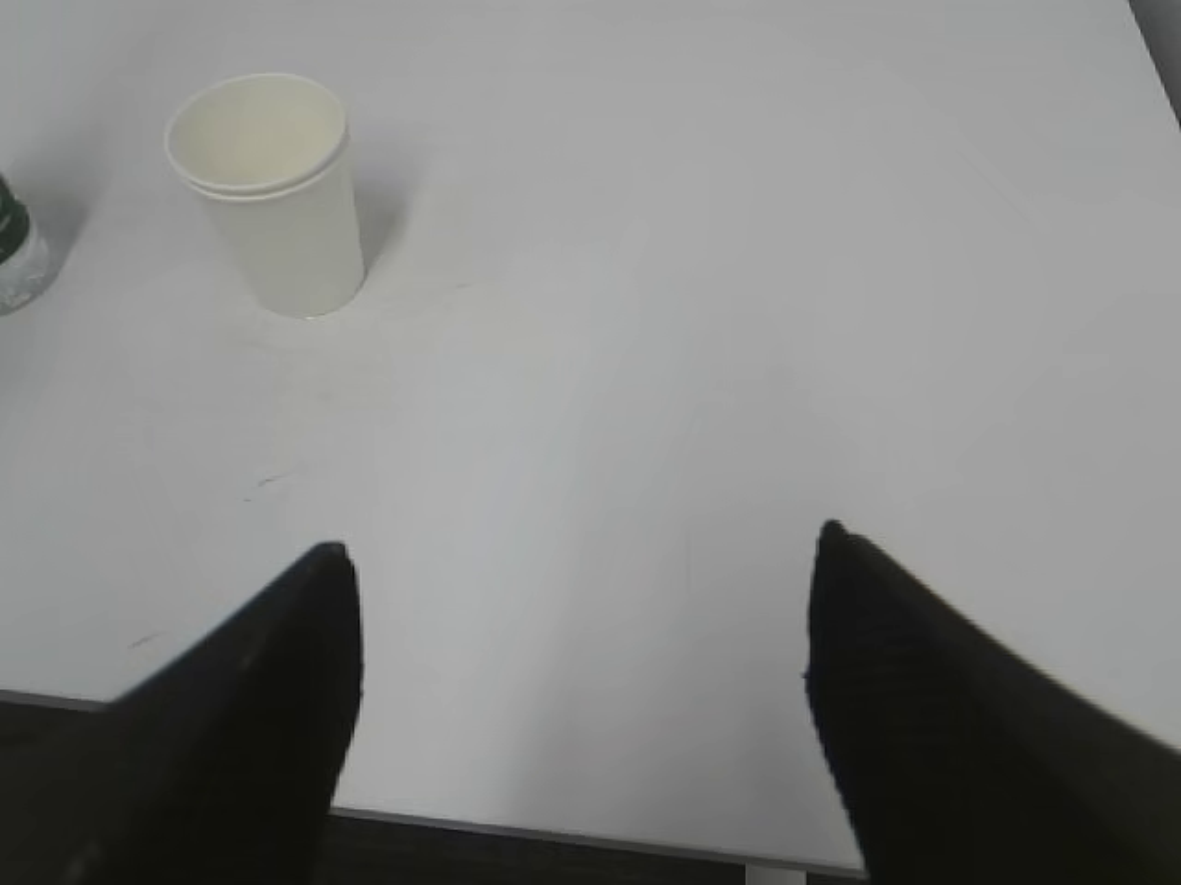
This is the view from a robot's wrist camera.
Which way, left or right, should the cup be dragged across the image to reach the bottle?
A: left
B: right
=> A
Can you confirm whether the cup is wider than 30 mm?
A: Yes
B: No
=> A
